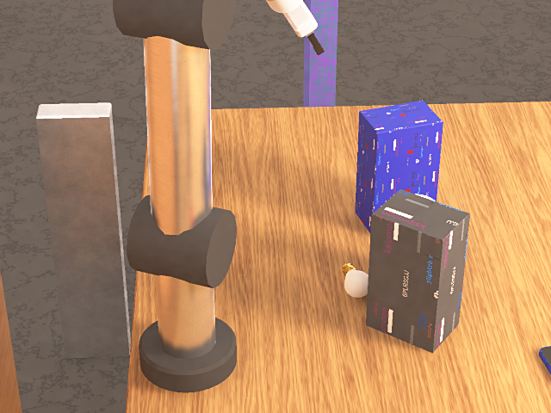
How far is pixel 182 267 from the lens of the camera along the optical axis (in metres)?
1.389

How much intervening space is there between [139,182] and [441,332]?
2.115 metres

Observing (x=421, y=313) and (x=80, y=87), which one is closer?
(x=421, y=313)

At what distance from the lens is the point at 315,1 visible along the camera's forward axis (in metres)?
2.690

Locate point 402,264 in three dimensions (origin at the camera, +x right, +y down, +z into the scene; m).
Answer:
(0.155, 0.071, 1.505)

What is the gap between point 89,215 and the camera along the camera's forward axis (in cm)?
269.1

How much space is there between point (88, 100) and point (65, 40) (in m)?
0.457

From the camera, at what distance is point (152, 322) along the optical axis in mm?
1597

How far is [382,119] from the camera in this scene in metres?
1.697

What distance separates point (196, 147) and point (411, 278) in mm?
340

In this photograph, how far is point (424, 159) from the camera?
1.716 metres

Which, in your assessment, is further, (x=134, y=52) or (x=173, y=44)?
(x=134, y=52)

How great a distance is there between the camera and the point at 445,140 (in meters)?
1.985

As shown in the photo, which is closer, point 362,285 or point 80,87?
point 362,285

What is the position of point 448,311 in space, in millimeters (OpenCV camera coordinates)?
(216, 131, 1542)

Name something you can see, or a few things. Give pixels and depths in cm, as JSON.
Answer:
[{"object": "box", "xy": [416, 269], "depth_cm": 149.6}]

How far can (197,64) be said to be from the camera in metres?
1.287

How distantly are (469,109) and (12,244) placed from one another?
1627mm
